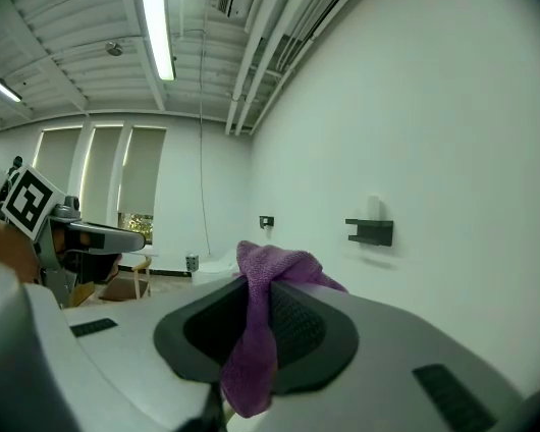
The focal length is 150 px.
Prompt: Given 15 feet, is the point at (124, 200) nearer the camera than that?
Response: Yep

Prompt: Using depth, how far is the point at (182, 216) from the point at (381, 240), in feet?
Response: I'd say 8.4 feet.

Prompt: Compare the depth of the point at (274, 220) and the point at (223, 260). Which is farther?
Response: The point at (223, 260) is deeper.

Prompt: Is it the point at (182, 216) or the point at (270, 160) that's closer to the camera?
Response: Looks like the point at (270, 160).

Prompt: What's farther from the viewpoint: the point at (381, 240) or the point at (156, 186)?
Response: The point at (156, 186) is farther.

